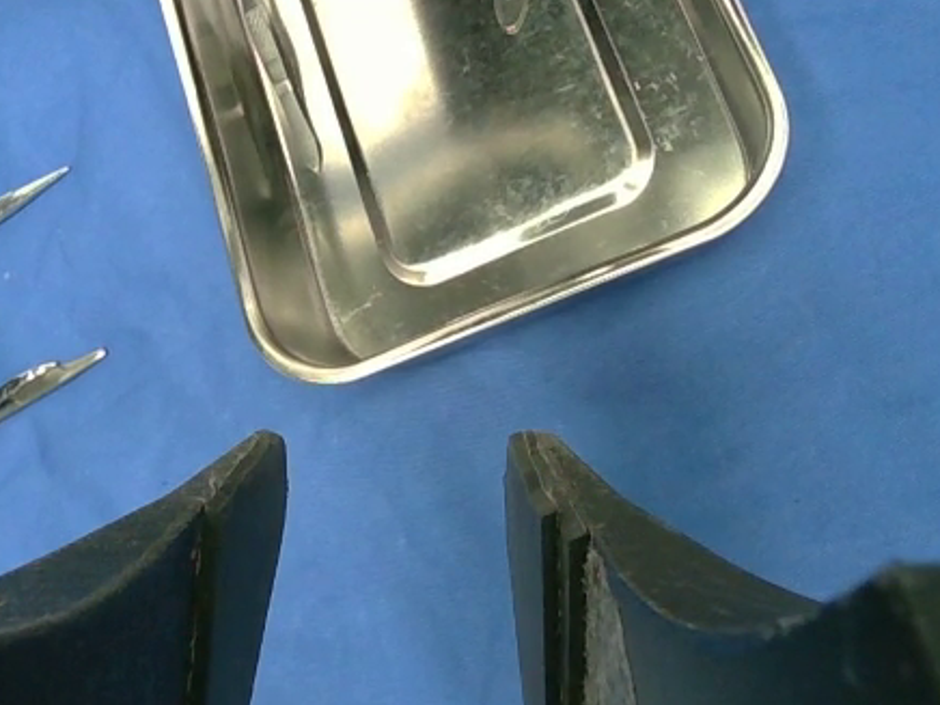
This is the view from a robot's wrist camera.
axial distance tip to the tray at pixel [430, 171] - 5.8 in
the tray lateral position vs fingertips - Right by 0.3 in
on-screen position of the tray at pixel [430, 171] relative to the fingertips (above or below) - Above
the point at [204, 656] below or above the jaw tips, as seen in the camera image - Below
